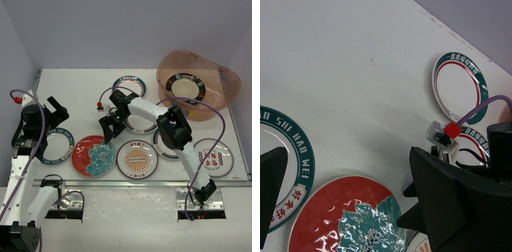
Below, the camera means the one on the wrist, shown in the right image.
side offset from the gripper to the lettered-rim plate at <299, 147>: 9cm to the left
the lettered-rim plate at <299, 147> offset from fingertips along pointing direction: 11cm
